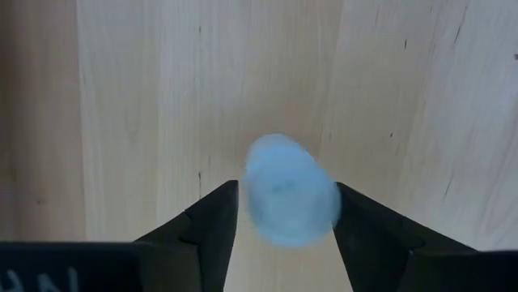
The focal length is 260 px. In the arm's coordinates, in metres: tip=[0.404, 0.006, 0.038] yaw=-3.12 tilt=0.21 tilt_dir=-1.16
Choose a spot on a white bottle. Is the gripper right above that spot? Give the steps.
White bottle: at (290, 192)
Spot straight below the gripper: (285, 194)
Gap right in the image ≈ 0.002 m
Gap up in the image ≈ 0.003 m
Image right, in the arm's axes = (cos(yaw), sin(yaw)) = (cos(-3.12), sin(-3.12)) = (-1.000, -0.022)
Image up, in the arm's axes = (-sin(yaw), cos(yaw)) = (0.022, -1.000)
Move = gap right · image right + gap up · image up = 0.002 · (-1.000, -0.022) + 0.003 · (0.022, -1.000) = (-0.002, -0.003) m
New position = tip + move = (0.404, 0.006) + (-0.002, -0.003) = (0.402, 0.003) m
Distance to move = √((-0.002)² + (-0.003)²) = 0.004 m
Lined up (within 0.02 m)? 0.004 < 0.02, so yes
